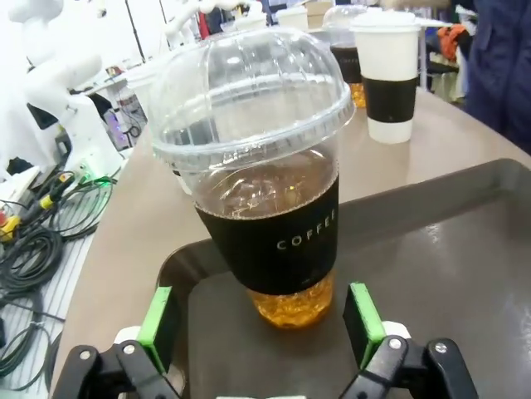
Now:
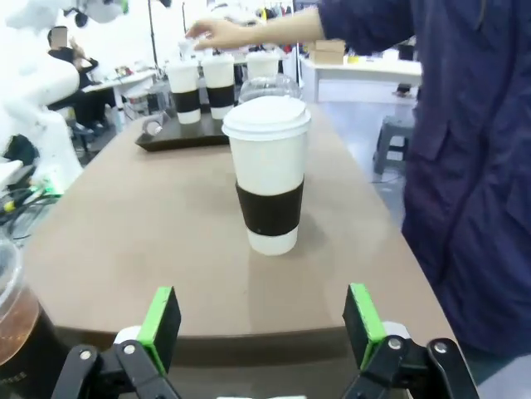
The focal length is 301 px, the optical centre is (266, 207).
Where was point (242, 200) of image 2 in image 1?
[369, 94]
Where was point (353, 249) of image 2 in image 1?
[449, 133]
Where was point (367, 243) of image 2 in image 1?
[456, 128]
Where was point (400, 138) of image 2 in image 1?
hidden
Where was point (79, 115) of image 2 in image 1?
hidden
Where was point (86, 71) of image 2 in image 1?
hidden
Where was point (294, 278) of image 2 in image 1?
[423, 154]
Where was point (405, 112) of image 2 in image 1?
hidden
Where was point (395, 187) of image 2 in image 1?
hidden
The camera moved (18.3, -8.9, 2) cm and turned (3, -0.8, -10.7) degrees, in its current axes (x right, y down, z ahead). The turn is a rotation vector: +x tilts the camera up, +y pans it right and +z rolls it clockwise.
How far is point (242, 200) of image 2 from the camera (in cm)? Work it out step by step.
Match in image 1: (369, 94)
Lens distortion: too large to triangulate
Depth ≈ 33.0 cm
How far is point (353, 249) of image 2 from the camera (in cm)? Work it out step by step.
Match in image 1: (449, 133)
Lens distortion: too large to triangulate
Depth ≈ 35.8 cm
